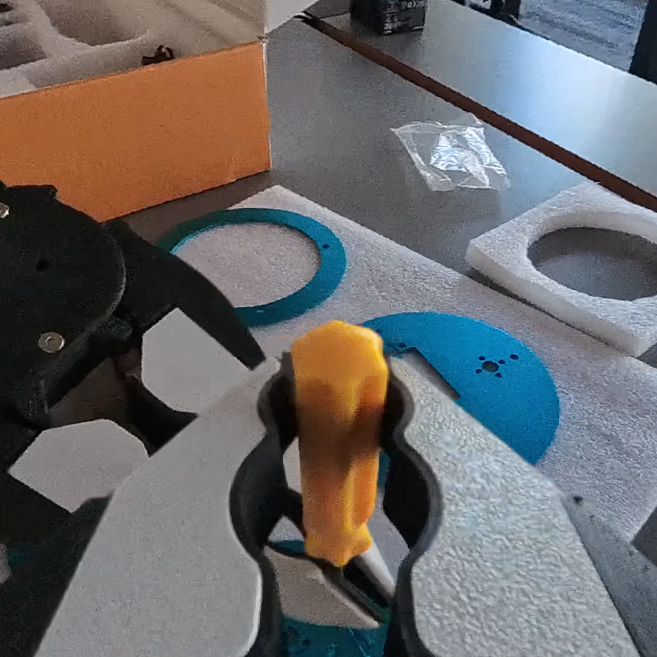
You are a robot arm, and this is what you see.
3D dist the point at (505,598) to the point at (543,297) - 30.7 cm.
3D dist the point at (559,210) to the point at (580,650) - 38.7 cm.
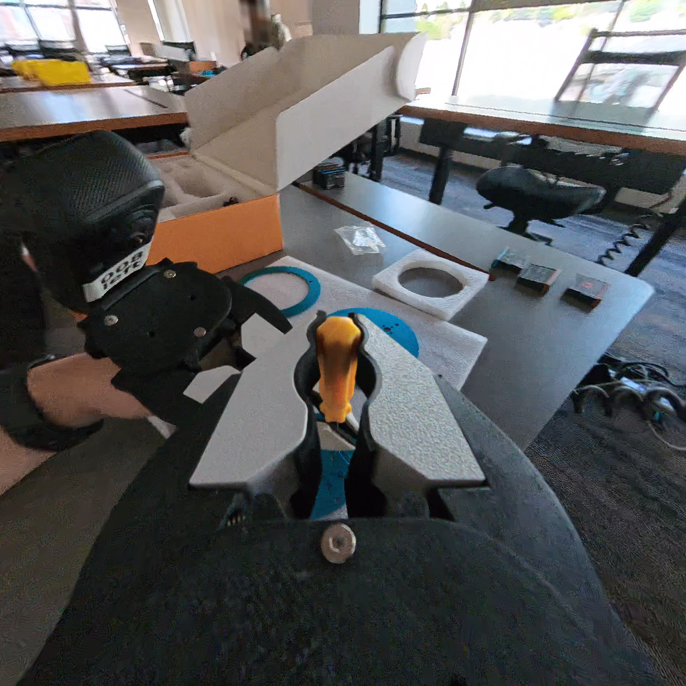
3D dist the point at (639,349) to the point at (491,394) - 155.2 cm.
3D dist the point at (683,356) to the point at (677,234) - 146.9 cm.
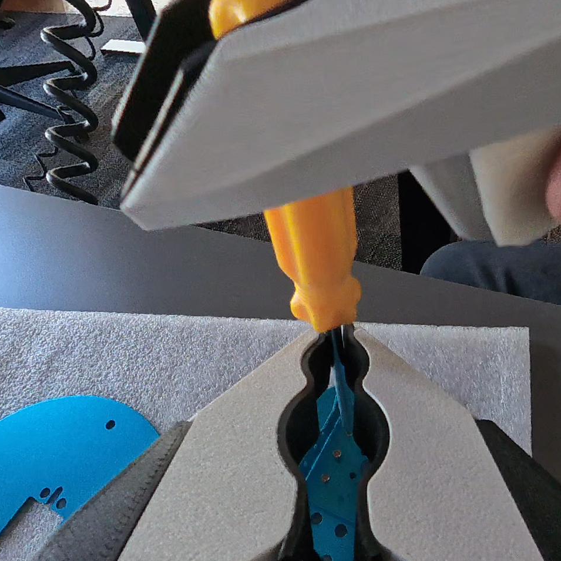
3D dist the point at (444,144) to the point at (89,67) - 48.7 cm.
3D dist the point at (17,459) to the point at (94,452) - 3.6 cm.
